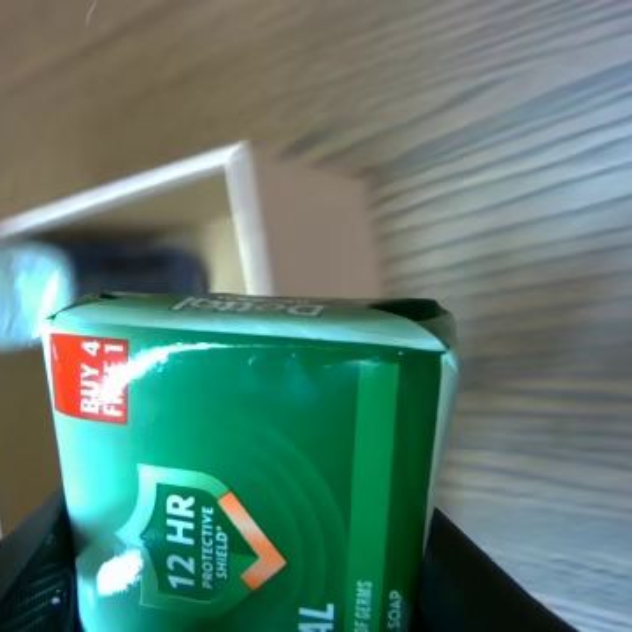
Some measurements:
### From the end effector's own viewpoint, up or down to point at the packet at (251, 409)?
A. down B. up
B

